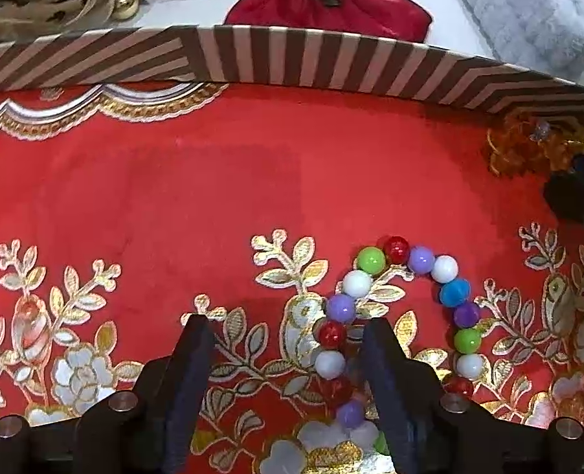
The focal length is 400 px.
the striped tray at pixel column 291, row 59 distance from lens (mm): 122
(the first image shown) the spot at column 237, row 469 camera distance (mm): 119
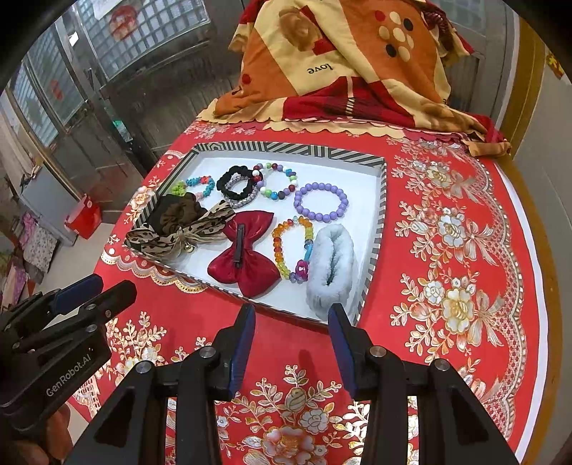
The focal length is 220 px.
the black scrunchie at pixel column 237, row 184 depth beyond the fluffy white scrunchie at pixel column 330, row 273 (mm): 133
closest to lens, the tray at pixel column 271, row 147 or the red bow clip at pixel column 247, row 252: red bow clip
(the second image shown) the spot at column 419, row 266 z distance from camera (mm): 222
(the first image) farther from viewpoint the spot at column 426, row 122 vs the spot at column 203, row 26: spot at column 426, row 122
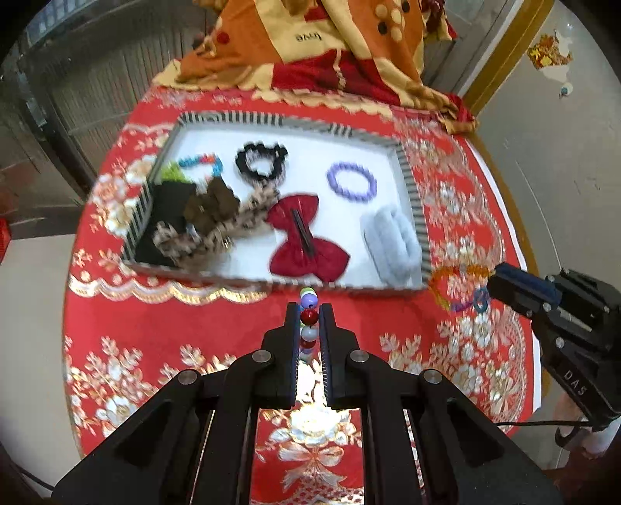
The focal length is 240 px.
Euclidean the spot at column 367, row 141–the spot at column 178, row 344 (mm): 359
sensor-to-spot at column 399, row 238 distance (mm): 236
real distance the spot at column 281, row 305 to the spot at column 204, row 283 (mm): 83
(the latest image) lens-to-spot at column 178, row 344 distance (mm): 200
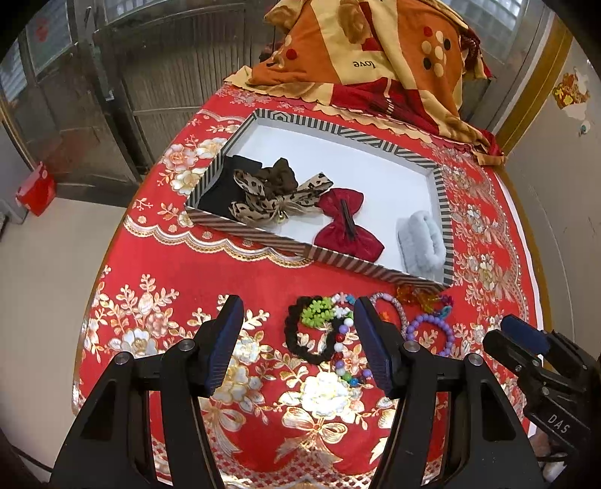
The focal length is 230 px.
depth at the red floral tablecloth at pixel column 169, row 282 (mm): 233
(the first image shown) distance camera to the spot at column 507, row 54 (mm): 139
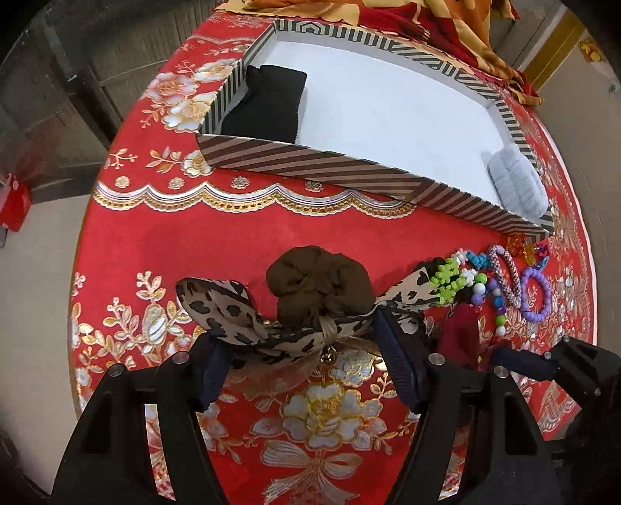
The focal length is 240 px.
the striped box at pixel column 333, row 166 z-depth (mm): 139
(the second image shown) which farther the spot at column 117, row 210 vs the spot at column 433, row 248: spot at column 117, row 210
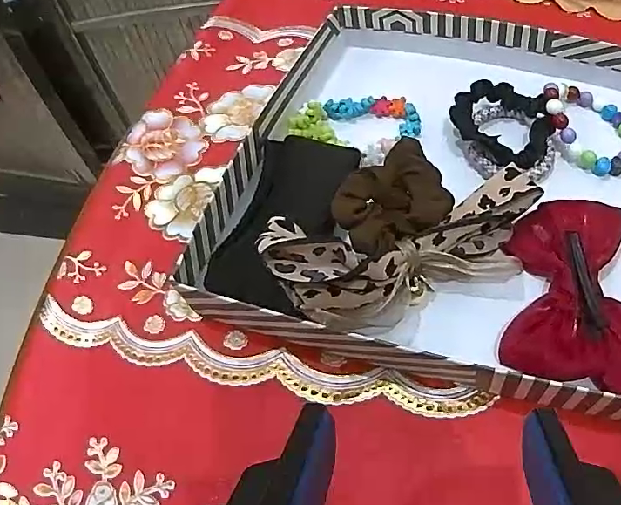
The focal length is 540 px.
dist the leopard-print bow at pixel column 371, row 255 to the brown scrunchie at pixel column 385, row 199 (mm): 31
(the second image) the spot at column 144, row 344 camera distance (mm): 223
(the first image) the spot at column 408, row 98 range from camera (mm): 145
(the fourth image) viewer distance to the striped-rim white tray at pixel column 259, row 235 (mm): 243
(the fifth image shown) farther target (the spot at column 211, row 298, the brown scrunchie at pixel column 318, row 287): brown scrunchie at pixel column 318, row 287
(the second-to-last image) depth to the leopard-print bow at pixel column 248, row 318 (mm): 92
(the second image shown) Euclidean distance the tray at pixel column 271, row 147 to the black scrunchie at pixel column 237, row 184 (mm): 78
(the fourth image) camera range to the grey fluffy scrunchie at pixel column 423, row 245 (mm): 240
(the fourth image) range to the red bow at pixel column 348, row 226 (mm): 268
